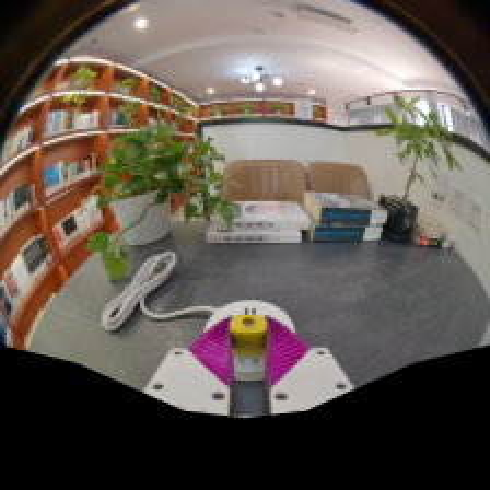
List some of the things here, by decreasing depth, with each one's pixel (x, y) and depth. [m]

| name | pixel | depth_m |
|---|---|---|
| green plant | [215, 110] | 3.848 |
| green plant | [246, 110] | 3.788 |
| green plant | [154, 95] | 1.814 |
| brown leather chair | [322, 176] | 0.931 |
| brown leather chair | [259, 180] | 0.872 |
| white book | [252, 215] | 0.441 |
| white plant pot | [156, 224] | 0.437 |
| white book | [215, 235] | 0.424 |
| black plant pot | [401, 215] | 0.367 |
| green plant | [145, 160] | 0.317 |

